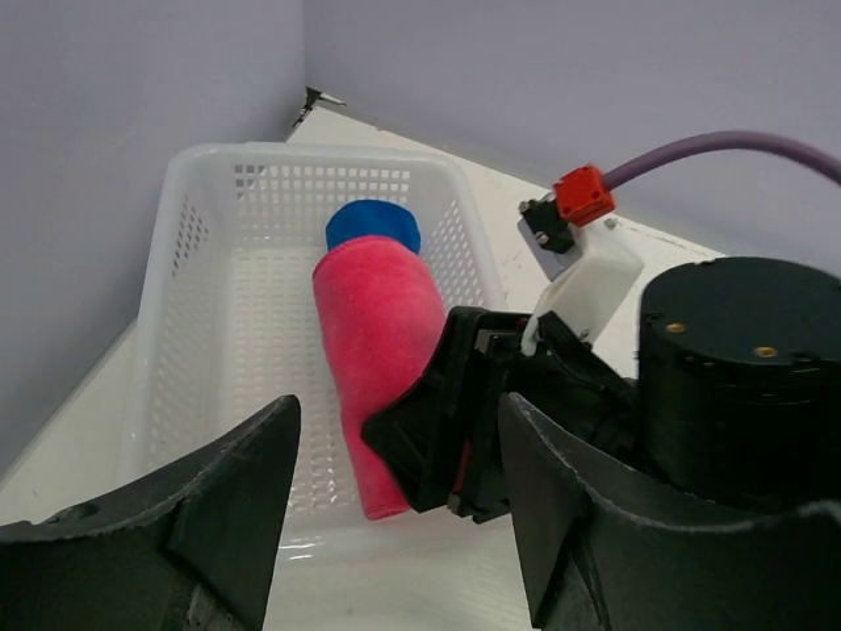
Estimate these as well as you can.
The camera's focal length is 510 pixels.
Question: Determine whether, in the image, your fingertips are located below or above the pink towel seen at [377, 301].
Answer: below

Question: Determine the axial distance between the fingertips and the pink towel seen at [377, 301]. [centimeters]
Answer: 13.5

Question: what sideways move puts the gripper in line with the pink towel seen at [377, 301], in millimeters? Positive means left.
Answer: 22

